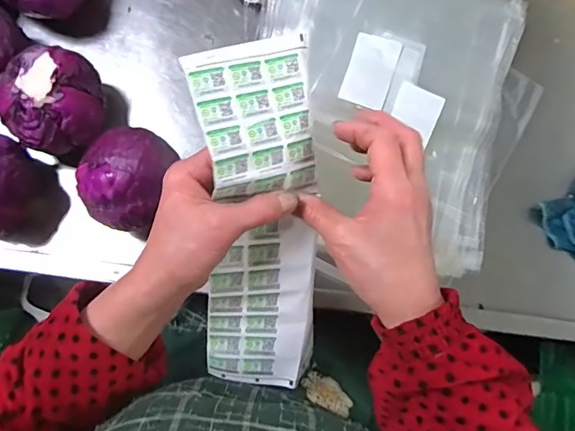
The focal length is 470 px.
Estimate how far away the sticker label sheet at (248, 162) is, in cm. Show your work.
Endpoints: (241, 43), (268, 385)
Real span ~ 25.3 cm
Apparent span = sqrt((268 - 241)**2 + (385 - 43)**2) = 343 px
Depth = focal length * real span / apparent span = 470 * 25.3 / 343 = 34.7 cm
